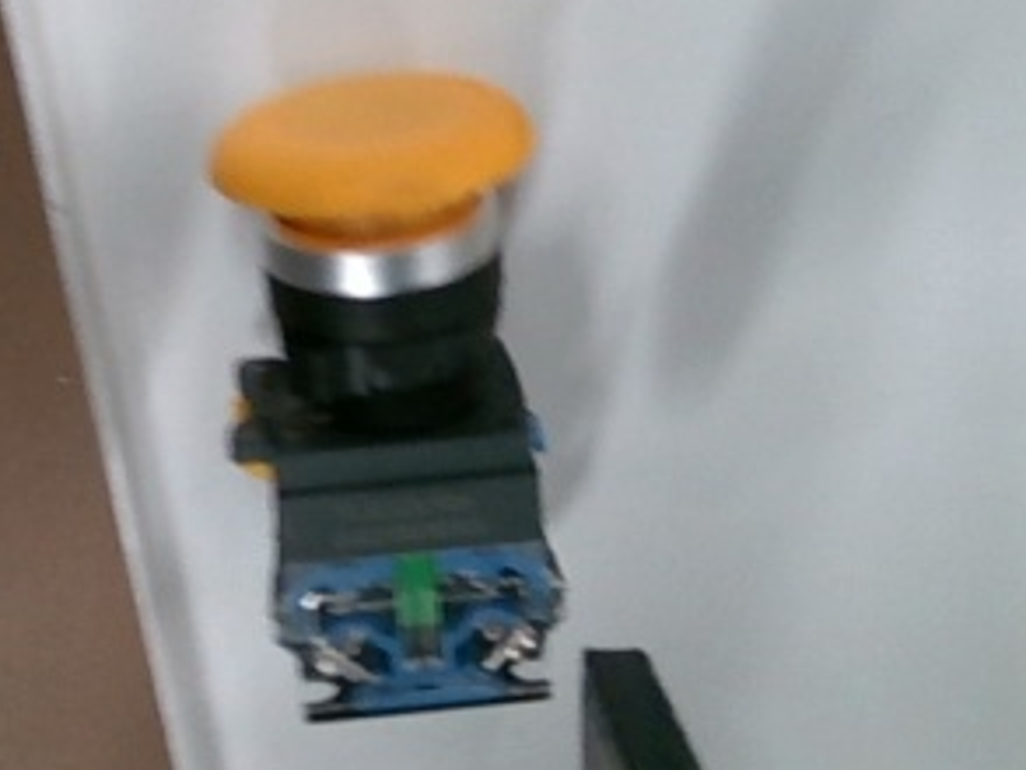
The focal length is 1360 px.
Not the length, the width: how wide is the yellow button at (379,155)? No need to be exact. ~0.04 m
